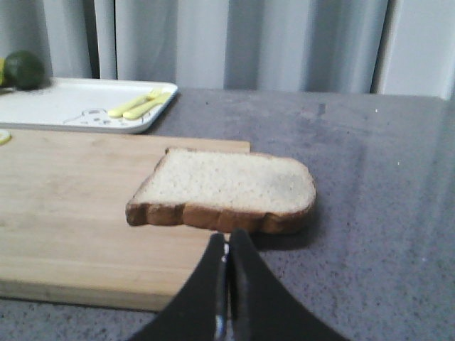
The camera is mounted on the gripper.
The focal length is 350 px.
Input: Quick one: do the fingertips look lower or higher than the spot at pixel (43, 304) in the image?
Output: higher
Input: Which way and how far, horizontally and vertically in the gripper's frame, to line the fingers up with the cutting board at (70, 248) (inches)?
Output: left: 4.2in / down: 2.5in
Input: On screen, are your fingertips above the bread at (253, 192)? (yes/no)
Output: no
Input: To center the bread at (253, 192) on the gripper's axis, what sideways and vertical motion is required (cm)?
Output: right: 1.8cm / down: 4.8cm
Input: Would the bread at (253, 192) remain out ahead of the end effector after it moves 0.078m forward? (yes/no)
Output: yes
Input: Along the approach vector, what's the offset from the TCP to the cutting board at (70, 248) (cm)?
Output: 10.0cm
